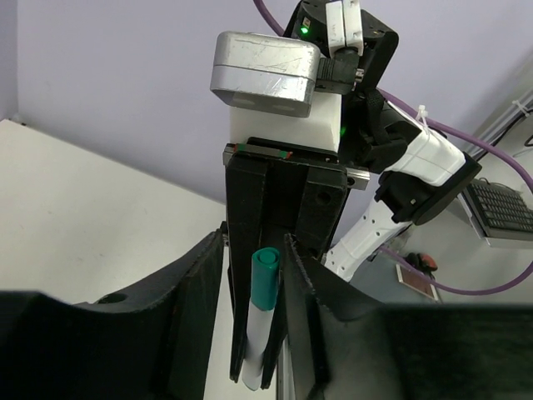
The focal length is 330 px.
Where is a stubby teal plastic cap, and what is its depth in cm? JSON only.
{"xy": [265, 258], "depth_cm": 13.9}
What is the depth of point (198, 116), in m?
0.765
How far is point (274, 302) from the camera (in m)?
0.151
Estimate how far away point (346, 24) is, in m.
0.131
